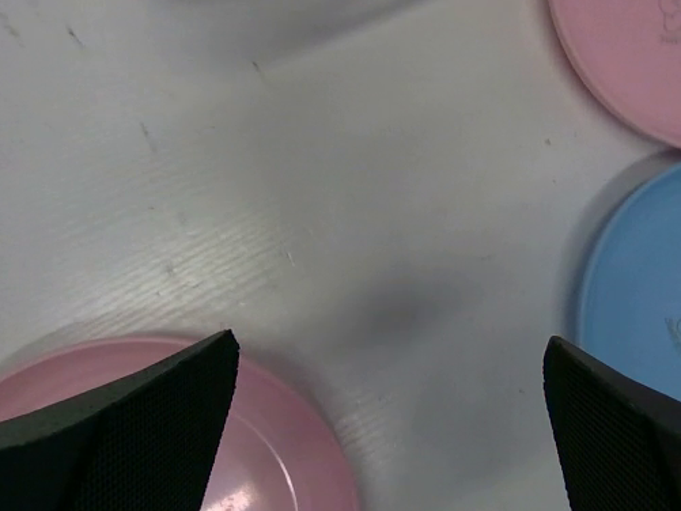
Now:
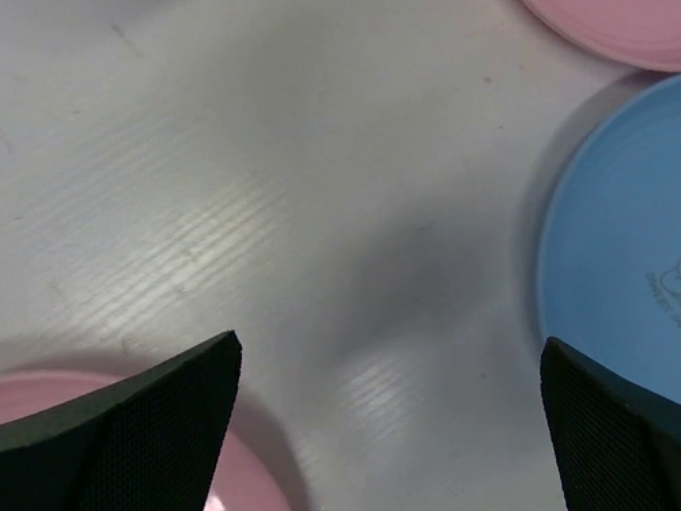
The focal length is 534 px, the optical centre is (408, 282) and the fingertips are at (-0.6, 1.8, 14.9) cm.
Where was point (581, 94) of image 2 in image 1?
[621, 162]
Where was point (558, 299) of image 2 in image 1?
[593, 331]
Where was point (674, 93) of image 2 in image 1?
out of view
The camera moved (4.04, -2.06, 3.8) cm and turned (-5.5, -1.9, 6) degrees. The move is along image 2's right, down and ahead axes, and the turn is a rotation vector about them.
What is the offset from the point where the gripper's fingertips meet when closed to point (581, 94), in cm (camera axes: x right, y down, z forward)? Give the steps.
Match in image 1: (621, 162)
Lens distortion: small
Without the rotation = (621, 162) rotated by (5.5, 1.9, -6) degrees = (631, 81)
Shift in x = 631 - 581 = 50 px
Pixels from centre = 631 - 408 = 223 px
Depth = (focal length × move right - pixels from centre × move ahead) / shift = (534 × 4.04 - 223 × 3.8) / 50 = (2157.36 - 847.4) / 50 = 1309.96 / 50 = 26.2 cm
Right of the camera = (x - centre x) × depth / focal length = (581 - 408) × 26.2 / 534 = 8.5 cm
Down from the camera = (y - centre y) × depth / focal length = (94 - 282) × 26.2 / 534 = -9.2 cm
Offset = (right, down, depth) - fingertips = (8.5, -9.2, 26.2) - (-0.6, 1.8, 14.9) = (9.1, -11.0, 11.3) cm
Between the fingers? no
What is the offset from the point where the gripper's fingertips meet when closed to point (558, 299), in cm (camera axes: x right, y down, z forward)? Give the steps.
Match in image 1: (593, 331)
Lens distortion: small
Without the rotation = (593, 331) rotated by (5.5, 1.9, -6) degrees = (614, 259)
Shift in x = 614 - 558 = 56 px
Pixels from centre = 614 - 408 = 206 px
Depth = (focal length × move right - pixels from centre × move ahead) / shift = (534 × 4.04 - 206 × 3.8) / 56 = (2157.36 - 782.8) / 56 = 1374.56 / 56 = 24.5 cm
Right of the camera = (x - centre x) × depth / focal length = (558 - 408) × 24.5 / 534 = 6.9 cm
Down from the camera = (y - centre y) × depth / focal length = (299 - 282) × 24.5 / 534 = 0.8 cm
Offset = (right, down, depth) - fingertips = (6.9, 0.8, 24.5) - (-0.6, 1.8, 14.9) = (7.5, -1.0, 9.6) cm
Between the fingers? no
